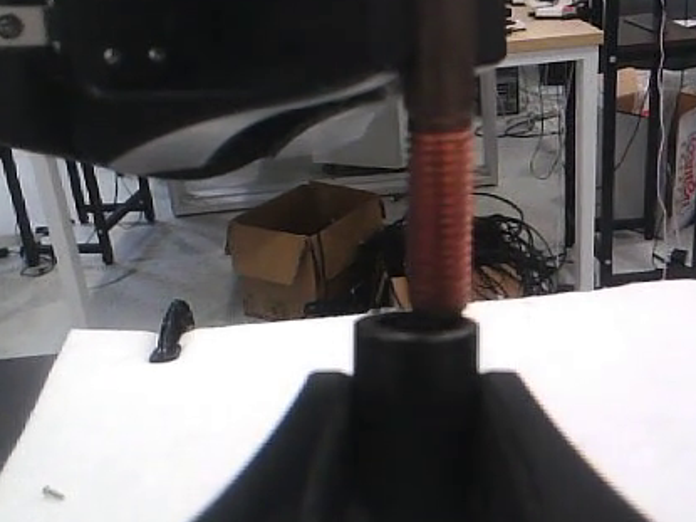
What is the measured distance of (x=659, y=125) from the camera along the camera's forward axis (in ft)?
7.261

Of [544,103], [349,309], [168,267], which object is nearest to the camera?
[349,309]

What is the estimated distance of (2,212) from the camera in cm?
283.0

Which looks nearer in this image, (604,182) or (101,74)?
(101,74)

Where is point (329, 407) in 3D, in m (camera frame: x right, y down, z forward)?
(-0.002, 0.018, 0.104)

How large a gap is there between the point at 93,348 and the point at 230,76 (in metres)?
0.588

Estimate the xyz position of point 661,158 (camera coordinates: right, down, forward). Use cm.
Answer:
(89.0, -28.9, 226.4)

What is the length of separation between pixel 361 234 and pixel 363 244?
0.105ft

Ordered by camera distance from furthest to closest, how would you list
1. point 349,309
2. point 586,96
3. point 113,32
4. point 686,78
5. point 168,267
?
1. point 168,267
2. point 686,78
3. point 349,309
4. point 586,96
5. point 113,32

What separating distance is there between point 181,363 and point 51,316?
183.7 cm

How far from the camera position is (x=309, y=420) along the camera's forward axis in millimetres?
101

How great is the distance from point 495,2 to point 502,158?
3042mm

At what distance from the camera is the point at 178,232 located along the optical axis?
2785 millimetres

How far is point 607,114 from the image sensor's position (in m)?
1.944

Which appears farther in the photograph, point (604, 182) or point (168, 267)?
point (168, 267)

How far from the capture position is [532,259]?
1990mm

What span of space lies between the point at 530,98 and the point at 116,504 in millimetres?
3127

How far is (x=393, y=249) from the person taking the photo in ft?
6.667

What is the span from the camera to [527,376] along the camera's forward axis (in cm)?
57.8

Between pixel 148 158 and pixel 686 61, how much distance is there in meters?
2.117

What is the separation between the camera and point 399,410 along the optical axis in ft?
0.349

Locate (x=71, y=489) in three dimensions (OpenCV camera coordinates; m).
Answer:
(-0.166, 0.137, 0.528)
